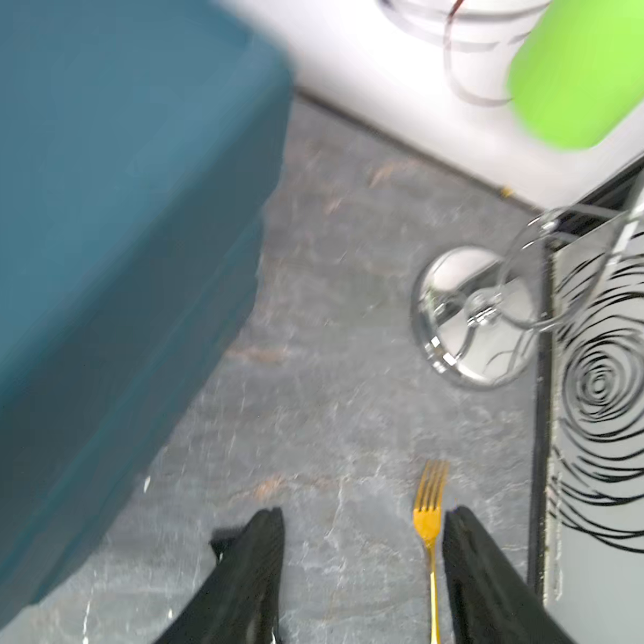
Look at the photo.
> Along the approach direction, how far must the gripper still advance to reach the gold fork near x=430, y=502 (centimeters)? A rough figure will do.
I'd say 16 cm.
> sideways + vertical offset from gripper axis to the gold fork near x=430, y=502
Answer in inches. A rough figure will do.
Move the gripper 2 in right and 8 in down.
